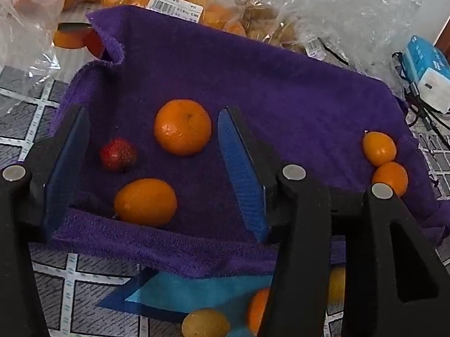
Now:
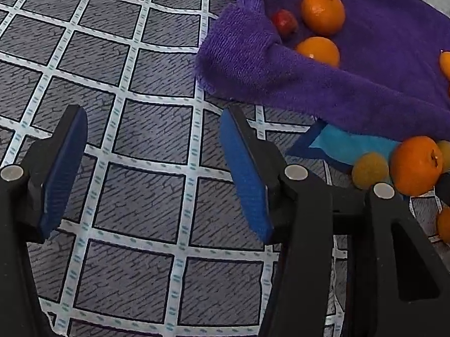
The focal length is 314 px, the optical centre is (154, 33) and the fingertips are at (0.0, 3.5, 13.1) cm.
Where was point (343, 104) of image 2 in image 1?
[173, 260]
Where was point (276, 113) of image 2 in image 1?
[91, 262]
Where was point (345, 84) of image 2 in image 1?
[170, 245]
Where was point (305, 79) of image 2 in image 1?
[113, 243]
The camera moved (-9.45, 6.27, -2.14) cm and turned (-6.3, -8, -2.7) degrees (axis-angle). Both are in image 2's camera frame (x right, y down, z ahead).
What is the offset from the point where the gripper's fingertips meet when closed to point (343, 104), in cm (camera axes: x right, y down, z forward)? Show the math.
In image 1: (173, 260)
Lens distortion: too large to triangulate
Estimated depth ≈ 16.7 cm
Right of the camera ≈ 11.9 cm
Down from the camera ≈ 4.5 cm
Offset = (right, down, depth) - fingertips = (11.9, 4.5, 16.7) - (0.0, 3.5, 13.1) = (11.9, 1.0, 3.6) cm
Would the fingertips close on that exact spot? no
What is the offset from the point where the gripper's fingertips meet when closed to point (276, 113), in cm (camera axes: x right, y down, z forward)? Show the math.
In image 1: (91, 262)
Lens distortion: too large to triangulate
Estimated depth ≈ 17.7 cm
Right of the camera ≈ 7.5 cm
Down from the camera ≈ 4.9 cm
Offset = (right, down, depth) - fingertips = (7.5, 4.9, 17.7) - (0.0, 3.5, 13.1) = (7.5, 1.4, 4.6) cm
Would the fingertips close on that exact spot? no
